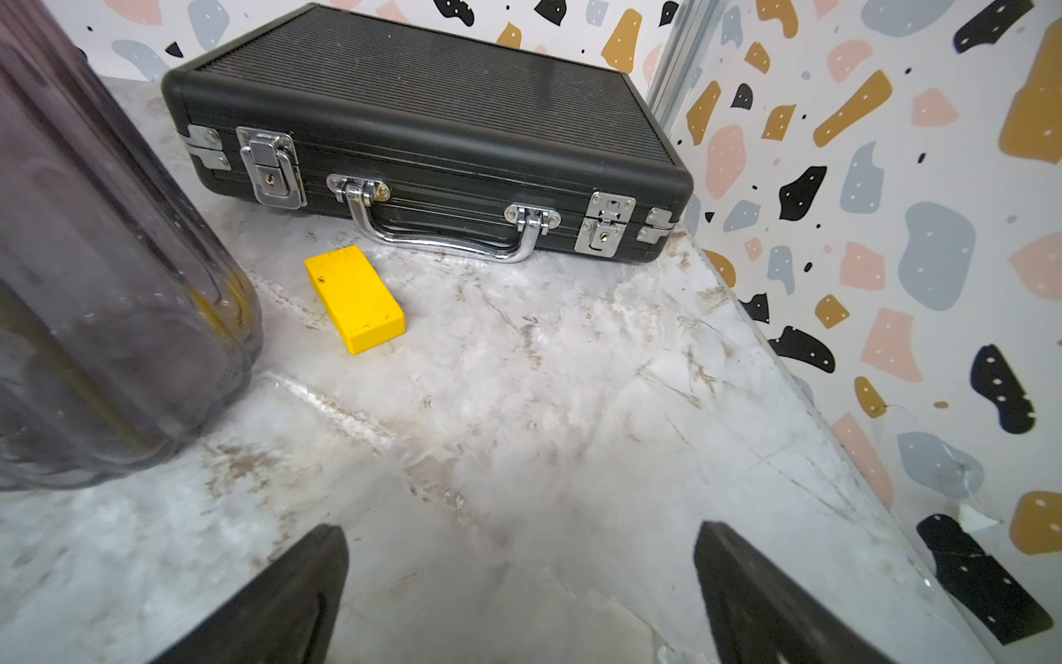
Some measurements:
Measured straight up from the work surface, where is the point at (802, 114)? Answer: 3.5 inches
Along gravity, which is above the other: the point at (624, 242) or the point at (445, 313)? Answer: The point at (624, 242)
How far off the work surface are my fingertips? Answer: 2.4 inches
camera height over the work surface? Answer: 6.5 inches
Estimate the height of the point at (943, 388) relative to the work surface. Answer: 1.1 inches
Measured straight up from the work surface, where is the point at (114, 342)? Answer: 2.4 inches
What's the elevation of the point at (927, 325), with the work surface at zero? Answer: 1.7 inches
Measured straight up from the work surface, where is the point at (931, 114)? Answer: 4.8 inches
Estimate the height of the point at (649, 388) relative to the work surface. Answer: 0.0 inches
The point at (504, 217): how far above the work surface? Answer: 1.2 inches
